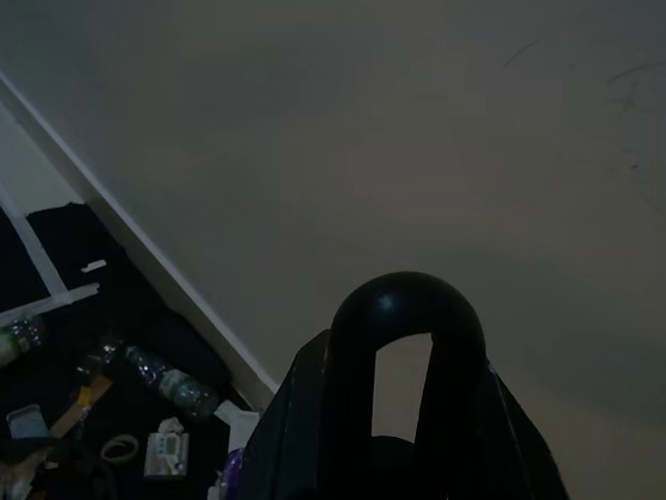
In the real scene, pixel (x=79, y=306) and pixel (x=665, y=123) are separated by 98.1 cm, point to point.
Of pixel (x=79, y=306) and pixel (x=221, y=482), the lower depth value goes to pixel (x=221, y=482).
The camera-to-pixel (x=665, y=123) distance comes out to 34.1 cm.
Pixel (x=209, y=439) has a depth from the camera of 82.7 cm.
